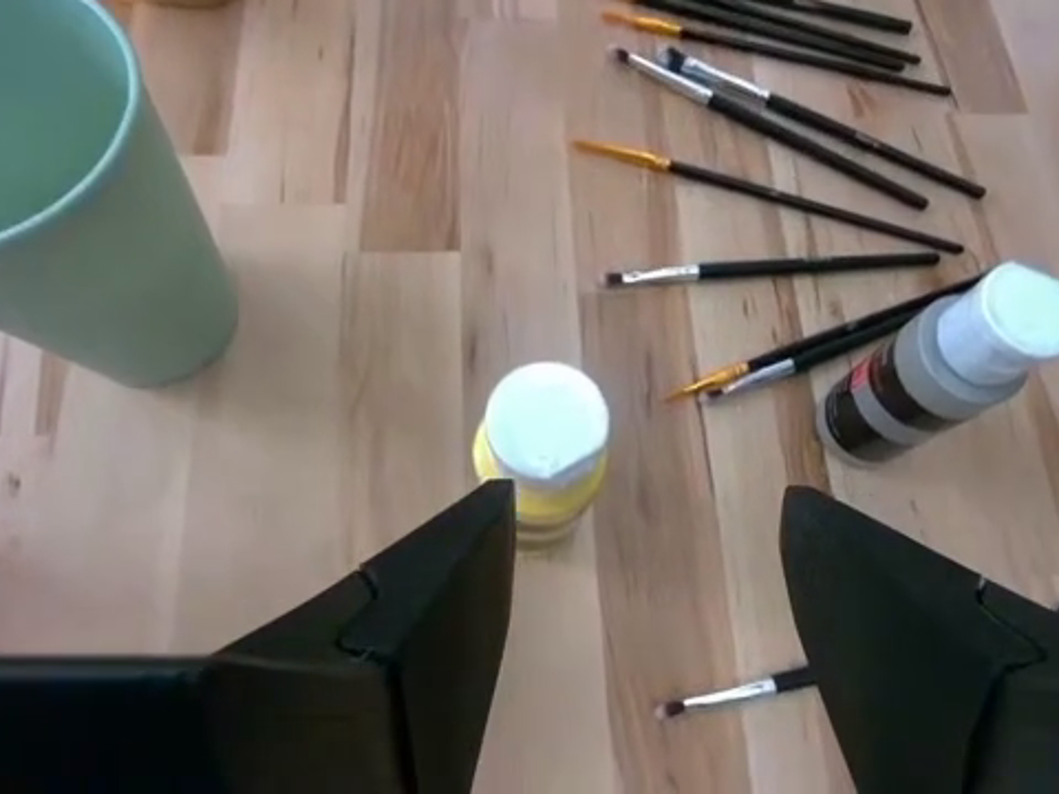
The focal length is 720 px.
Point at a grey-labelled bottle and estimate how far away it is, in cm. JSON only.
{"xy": [960, 356], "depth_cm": 19.3}
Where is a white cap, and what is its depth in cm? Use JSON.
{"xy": [1011, 327], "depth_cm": 17.9}
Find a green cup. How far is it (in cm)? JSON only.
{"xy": [49, 239], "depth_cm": 15.7}
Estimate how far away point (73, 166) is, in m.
0.219
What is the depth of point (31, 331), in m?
0.189
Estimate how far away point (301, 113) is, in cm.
29.2
